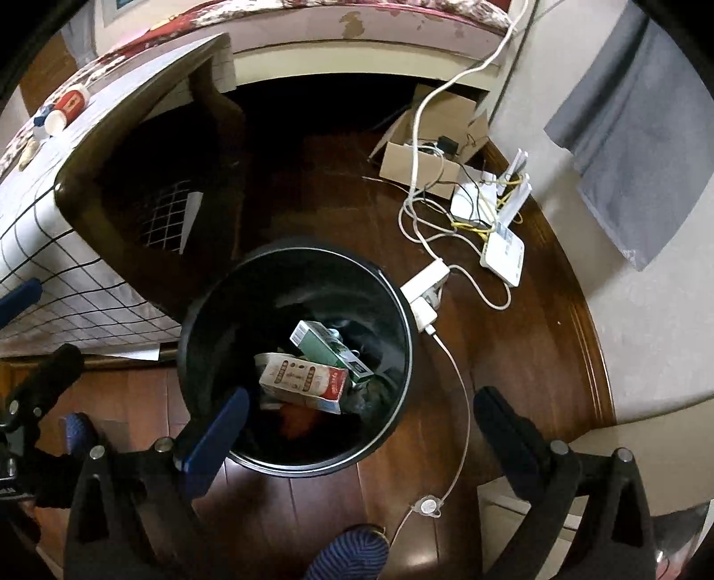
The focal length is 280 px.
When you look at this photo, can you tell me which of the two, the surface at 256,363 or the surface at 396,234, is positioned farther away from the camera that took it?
The surface at 396,234

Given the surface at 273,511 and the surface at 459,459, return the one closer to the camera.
The surface at 273,511

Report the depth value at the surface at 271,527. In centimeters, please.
34.7 cm

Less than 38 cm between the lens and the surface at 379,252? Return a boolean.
False

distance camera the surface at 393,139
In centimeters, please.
67.0 cm

